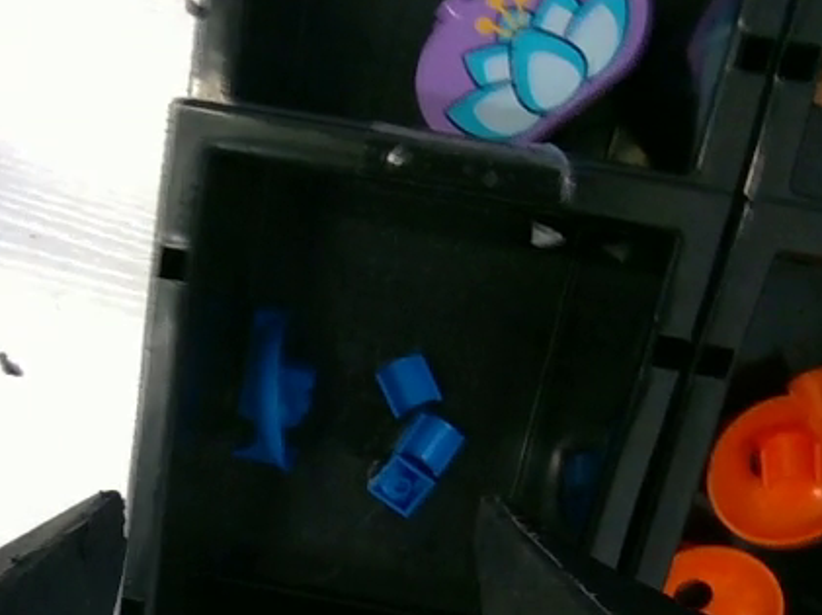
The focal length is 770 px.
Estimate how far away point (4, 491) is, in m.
0.278
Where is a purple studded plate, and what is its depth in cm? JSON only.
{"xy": [518, 53], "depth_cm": 19.9}
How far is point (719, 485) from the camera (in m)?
0.230
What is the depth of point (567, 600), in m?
0.092
